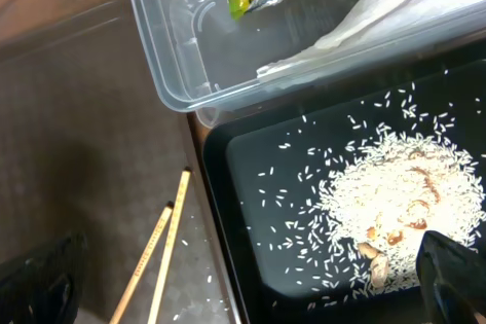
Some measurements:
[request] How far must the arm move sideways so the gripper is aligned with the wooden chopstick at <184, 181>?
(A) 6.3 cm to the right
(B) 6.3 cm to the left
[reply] B
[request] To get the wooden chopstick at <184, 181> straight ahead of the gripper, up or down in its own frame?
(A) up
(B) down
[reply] B
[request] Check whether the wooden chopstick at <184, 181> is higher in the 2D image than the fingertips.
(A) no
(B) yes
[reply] B
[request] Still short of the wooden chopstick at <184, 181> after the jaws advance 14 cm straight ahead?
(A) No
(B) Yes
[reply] B
